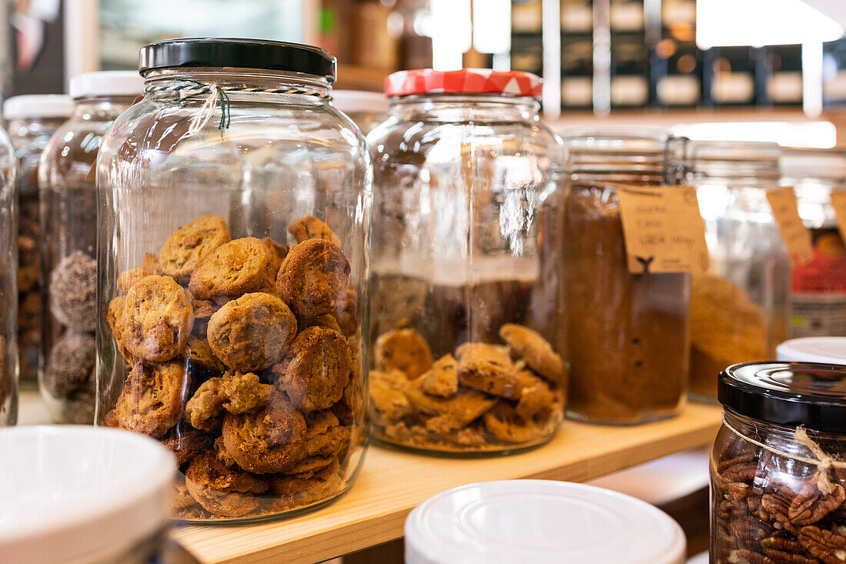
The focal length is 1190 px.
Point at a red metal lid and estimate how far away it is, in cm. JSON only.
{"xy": [463, 82], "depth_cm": 81.9}
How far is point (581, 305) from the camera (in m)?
0.90
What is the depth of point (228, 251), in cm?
69.0
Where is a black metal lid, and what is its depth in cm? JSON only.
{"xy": [236, 56], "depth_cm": 68.8}
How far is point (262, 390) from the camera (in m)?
0.68
